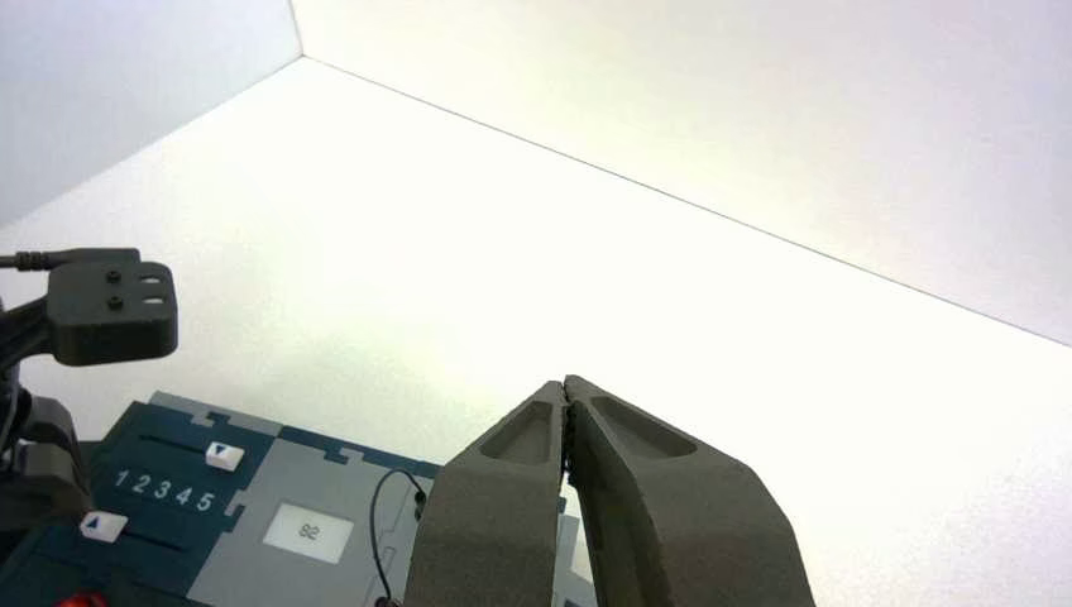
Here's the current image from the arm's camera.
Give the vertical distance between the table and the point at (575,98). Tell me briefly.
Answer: Measured up from the table, the point at (575,98) is at 7.8 cm.
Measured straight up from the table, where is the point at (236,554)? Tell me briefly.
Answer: The point at (236,554) is 8.8 cm above the table.
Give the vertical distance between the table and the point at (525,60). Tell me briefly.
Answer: Measured up from the table, the point at (525,60) is at 10.3 cm.
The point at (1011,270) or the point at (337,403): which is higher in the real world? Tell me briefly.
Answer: The one that's higher is the point at (1011,270).
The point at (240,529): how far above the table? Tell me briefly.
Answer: Measured up from the table, the point at (240,529) is at 8.8 cm.
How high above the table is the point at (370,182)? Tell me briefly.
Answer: The point at (370,182) is 0.0 cm above the table.
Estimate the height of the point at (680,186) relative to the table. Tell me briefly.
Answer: Measured up from the table, the point at (680,186) is at 1.6 cm.
